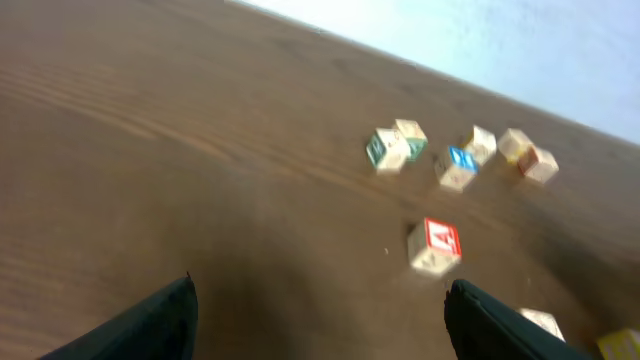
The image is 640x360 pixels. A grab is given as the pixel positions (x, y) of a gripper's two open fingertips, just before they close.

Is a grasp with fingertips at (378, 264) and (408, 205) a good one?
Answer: No

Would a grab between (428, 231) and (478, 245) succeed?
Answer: No

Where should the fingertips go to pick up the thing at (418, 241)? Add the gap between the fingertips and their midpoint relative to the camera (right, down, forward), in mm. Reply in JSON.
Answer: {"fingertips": [[423, 217], [430, 294]], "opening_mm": 76, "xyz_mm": [87, 60, 272]}

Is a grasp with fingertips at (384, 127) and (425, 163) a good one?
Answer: Yes

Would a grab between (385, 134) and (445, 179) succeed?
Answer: No

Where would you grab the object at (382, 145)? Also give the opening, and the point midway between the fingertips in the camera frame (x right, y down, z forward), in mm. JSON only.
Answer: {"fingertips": [[374, 124], [411, 180]], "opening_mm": 85, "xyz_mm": [75, -33, 353]}

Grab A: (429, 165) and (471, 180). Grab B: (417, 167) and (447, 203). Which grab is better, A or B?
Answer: A

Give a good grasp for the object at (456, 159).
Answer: [[433, 148], [469, 201]]

